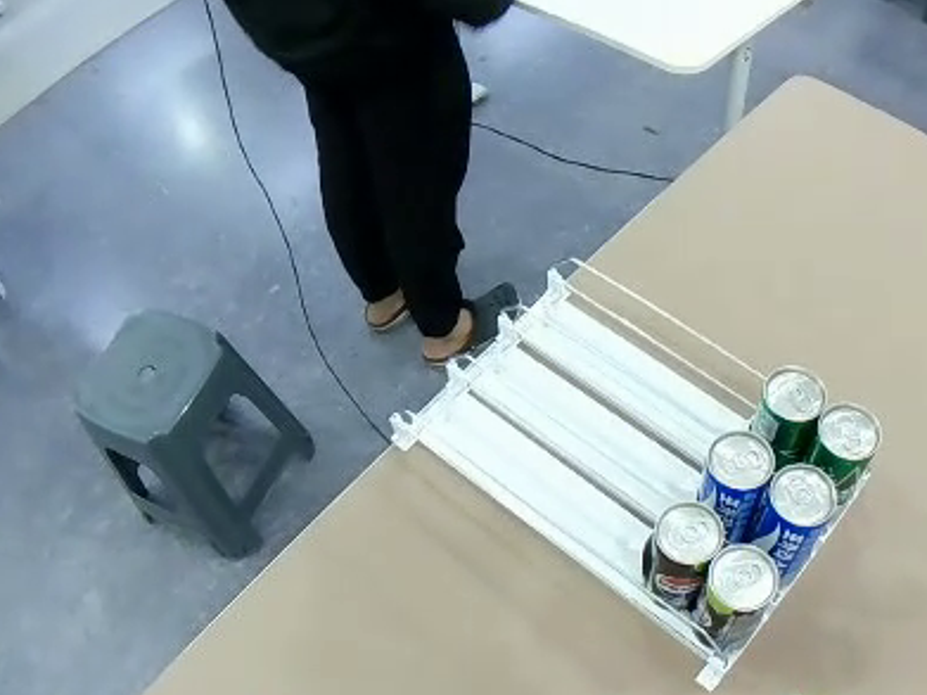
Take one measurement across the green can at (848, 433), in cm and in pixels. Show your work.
Real size ≈ 6.1 cm
Edge pixels: (827, 476), (861, 408)
Size in pixels = sqrt((861 - 827)^2 + (476 - 408)^2) = 76 px
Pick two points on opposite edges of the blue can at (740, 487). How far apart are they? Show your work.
Real size ≈ 4.7 cm
Edge pixels: (704, 474), (762, 495)
Size in pixels = sqrt((762 - 704)^2 + (495 - 474)^2) = 62 px
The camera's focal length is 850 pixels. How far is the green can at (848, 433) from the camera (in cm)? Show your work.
Depth = focal length * real size / size in pixels = 850 * 6.1 / 76 = 68.2 cm
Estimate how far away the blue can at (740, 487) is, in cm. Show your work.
Depth = focal length * real size / size in pixels = 850 * 4.7 / 62 = 64.4 cm
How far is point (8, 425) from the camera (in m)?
1.91
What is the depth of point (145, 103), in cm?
252.3
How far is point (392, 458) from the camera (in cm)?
80.3
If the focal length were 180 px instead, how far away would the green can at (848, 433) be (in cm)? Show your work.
Depth = focal length * real size / size in pixels = 180 * 6.1 / 76 = 14.4 cm
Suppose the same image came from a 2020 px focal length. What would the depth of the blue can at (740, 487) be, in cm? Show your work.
Depth = focal length * real size / size in pixels = 2020 * 4.7 / 62 = 153.1 cm
